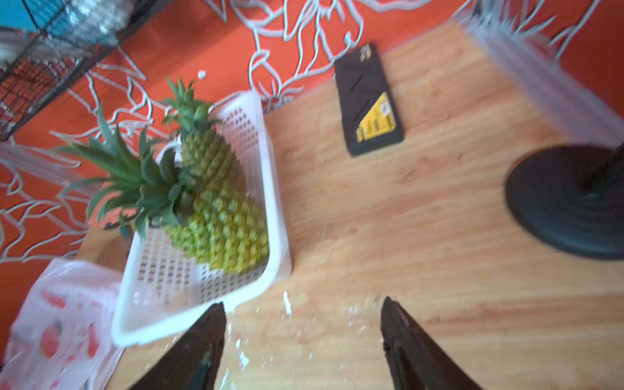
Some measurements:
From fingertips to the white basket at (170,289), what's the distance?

36 centimeters

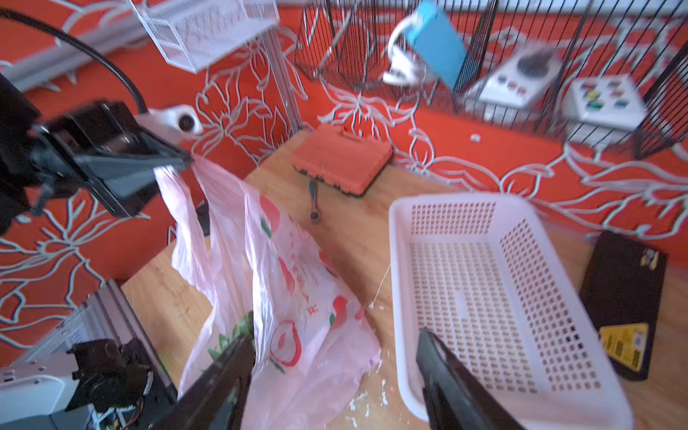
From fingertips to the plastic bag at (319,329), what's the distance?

23 centimeters

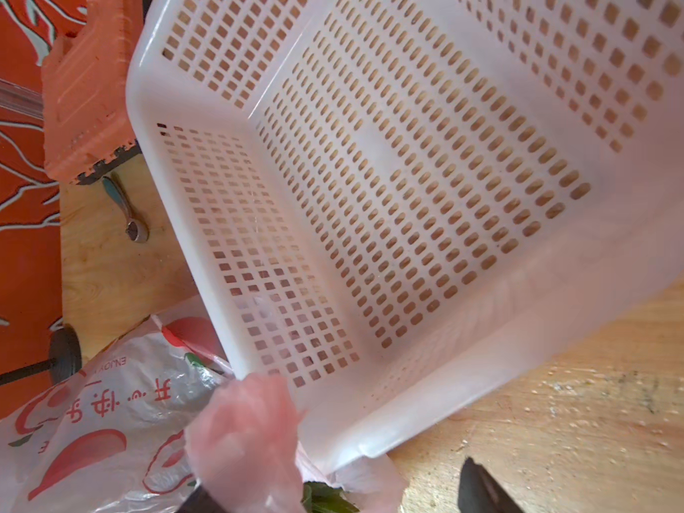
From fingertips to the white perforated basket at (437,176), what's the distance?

21 centimeters

